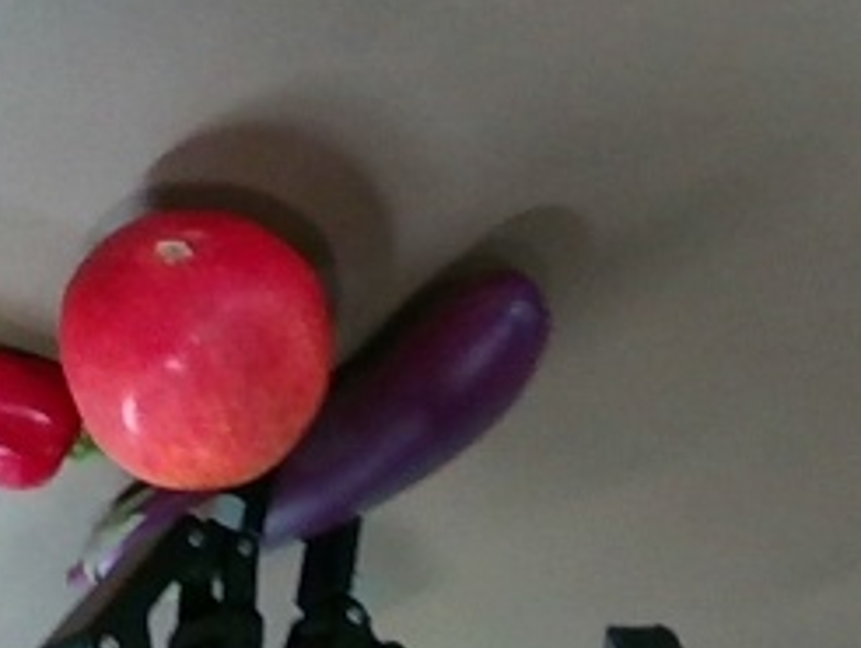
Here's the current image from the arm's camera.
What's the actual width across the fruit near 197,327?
7.2 centimeters.
